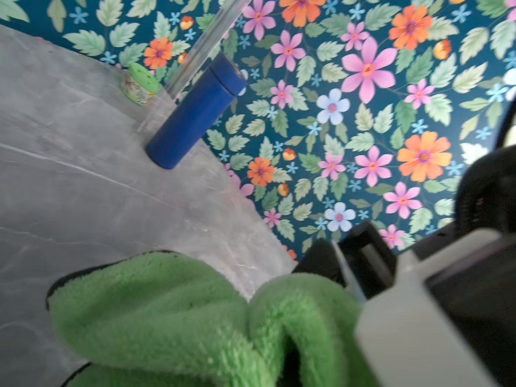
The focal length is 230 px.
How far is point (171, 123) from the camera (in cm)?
42.0
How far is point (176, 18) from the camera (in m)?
0.568
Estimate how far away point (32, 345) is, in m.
0.187
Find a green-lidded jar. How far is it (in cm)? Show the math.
Location: (141, 85)
Endpoints: (126, 95), (150, 72)
Size in the image = sqrt((150 - 126)**2 + (95 - 72)**2) = 33 px
Physical size ~ 7.8 cm
Distance from the camera = focal length * physical size / size in the image = 230 * 7.8 / 33 = 54.4 cm
